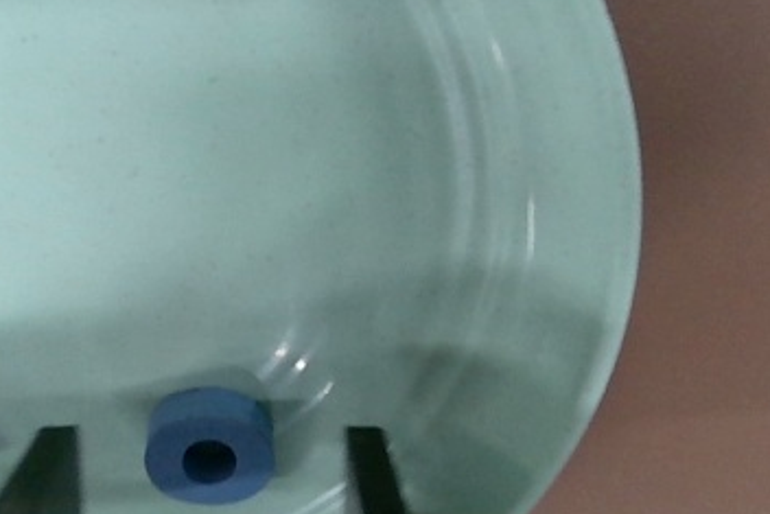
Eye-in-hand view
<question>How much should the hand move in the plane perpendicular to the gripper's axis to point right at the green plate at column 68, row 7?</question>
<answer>left by 1.9 cm / up by 8.7 cm</answer>
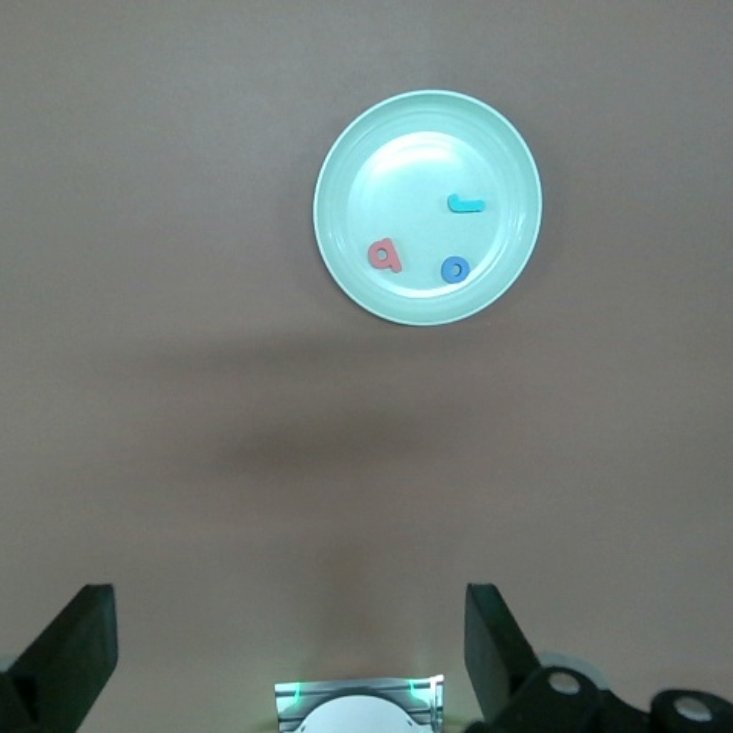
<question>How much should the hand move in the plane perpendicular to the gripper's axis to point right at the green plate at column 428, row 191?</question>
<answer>right by 9.7 cm / up by 19.2 cm</answer>
